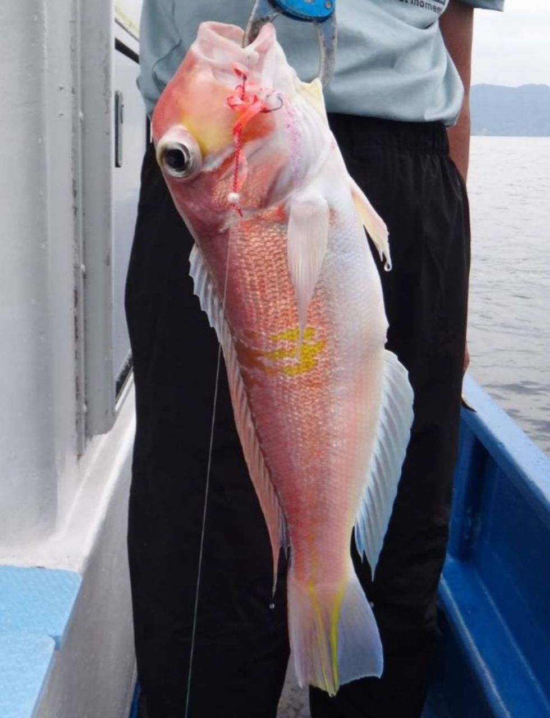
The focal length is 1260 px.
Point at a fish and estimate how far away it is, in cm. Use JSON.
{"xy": [293, 328], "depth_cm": 77.0}
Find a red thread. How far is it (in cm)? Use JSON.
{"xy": [246, 115], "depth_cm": 73.2}
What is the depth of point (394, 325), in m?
0.94
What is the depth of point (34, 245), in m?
0.91
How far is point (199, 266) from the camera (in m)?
0.78
